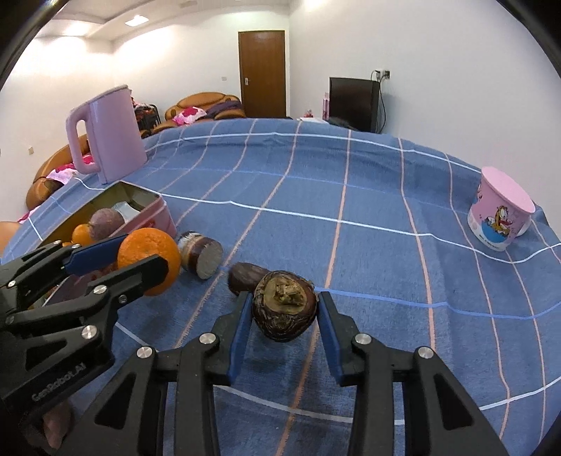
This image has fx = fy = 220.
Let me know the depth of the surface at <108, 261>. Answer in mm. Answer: 115 millimeters
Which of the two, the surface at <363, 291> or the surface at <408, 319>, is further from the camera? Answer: the surface at <363, 291>
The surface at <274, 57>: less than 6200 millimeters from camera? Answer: yes
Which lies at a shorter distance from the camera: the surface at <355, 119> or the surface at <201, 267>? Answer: the surface at <201, 267>
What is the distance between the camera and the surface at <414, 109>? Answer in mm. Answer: 959 millimeters
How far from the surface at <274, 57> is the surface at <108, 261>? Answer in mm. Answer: 4533 millimeters
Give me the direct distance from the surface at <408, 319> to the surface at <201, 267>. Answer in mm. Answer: 163 millimeters
